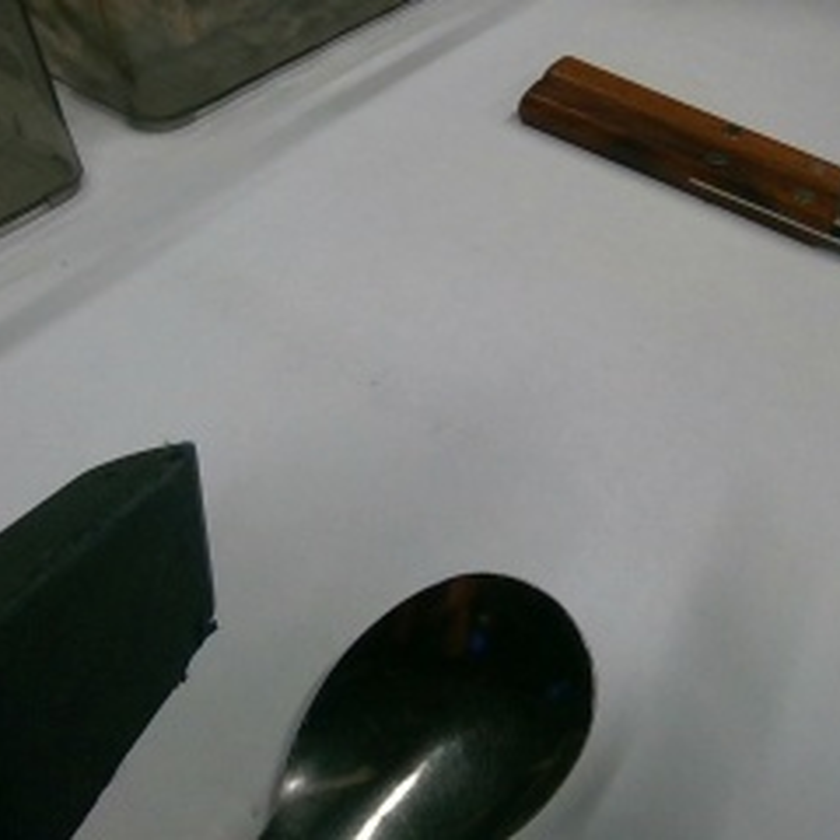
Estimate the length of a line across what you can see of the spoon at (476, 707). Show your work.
Physical size ≈ 4.0 cm
Endpoints: (309, 707), (593, 707)
Apparent size = 593 - 309 = 284 px
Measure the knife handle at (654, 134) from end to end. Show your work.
Physical size ≈ 9.7 cm
Endpoints: (532, 85), (837, 209)
Apparent size = √((837 - 532)² + (209 - 85)²) = 329 px
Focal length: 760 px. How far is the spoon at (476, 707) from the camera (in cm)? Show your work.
Distance = focal length × physical size / apparent size = 760 × 4.0 / 284 = 10.7 cm
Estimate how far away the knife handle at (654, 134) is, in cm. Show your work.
Distance = focal length × physical size / apparent size = 760 × 9.7 / 329 = 22.4 cm
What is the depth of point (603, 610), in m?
0.138
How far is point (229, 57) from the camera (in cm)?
21.5
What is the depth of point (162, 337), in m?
0.166
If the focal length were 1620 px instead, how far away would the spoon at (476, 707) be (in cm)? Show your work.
Distance = focal length × physical size / apparent size = 1620 × 4.0 / 284 = 22.8 cm
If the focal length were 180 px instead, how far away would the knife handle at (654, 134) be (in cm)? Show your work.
Distance = focal length × physical size / apparent size = 180 × 9.7 / 329 = 5.3 cm
